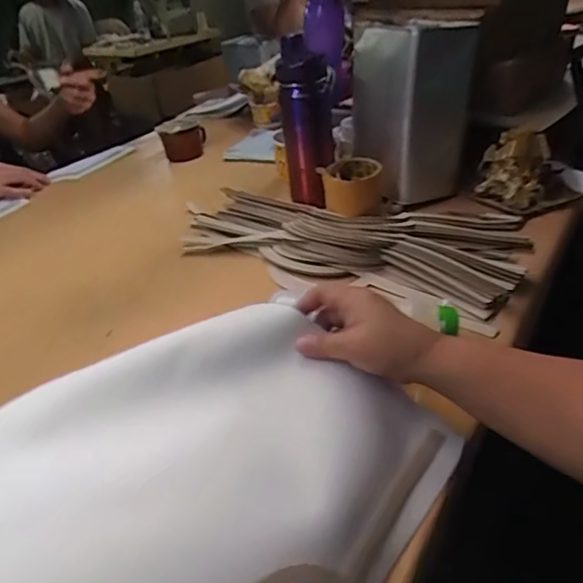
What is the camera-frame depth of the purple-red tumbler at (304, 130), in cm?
70.4
